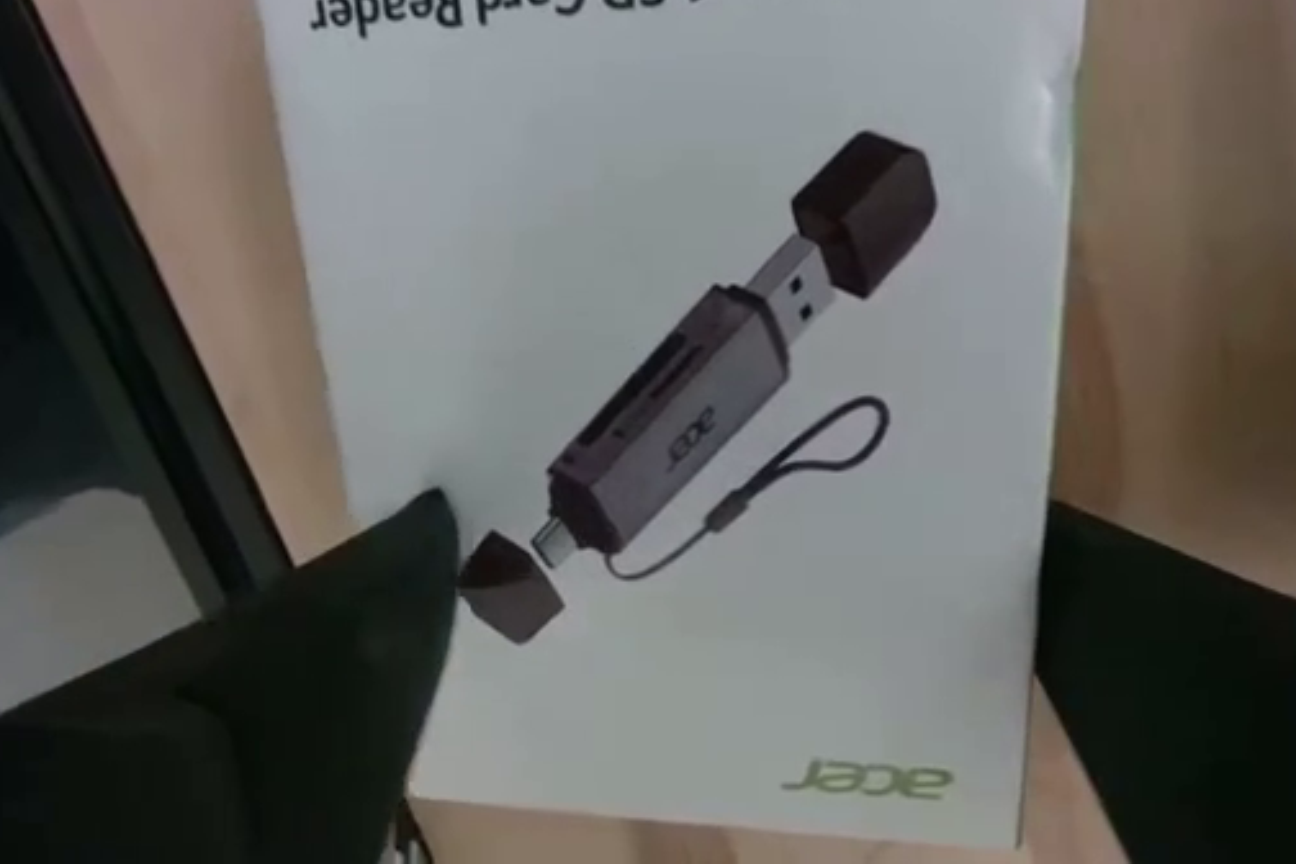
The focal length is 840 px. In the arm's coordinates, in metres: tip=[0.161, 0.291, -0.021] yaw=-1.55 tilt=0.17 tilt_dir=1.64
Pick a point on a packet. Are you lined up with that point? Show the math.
Packet: pixel (703, 245)
Where the gripper would land: (753, 543)
Gap right in the picture ≈ -0.006 m
Gap up in the picture ≈ 0.041 m
Picture right, in the arm's axes = (cos(yaw), sin(yaw)) = (cos(-1.55), sin(-1.55)) = (0.021, -1.000)
Picture up, in the arm's axes = (-sin(yaw), cos(yaw)) = (1.000, 0.021)
Move = gap right * picture right + gap up * picture up = -0.006 * (0.021, -1.000) + 0.041 * (1.000, 0.021) = (0.041, 0.007) m
New position = tip + move = (0.161, 0.291) + (0.041, 0.007) = (0.202, 0.298) m
Length of the move = sqrt(0.041^2 + 0.007^2) = 0.042 m
Lined up (within 0.02 m)? 0.042 >= 0.02, so no
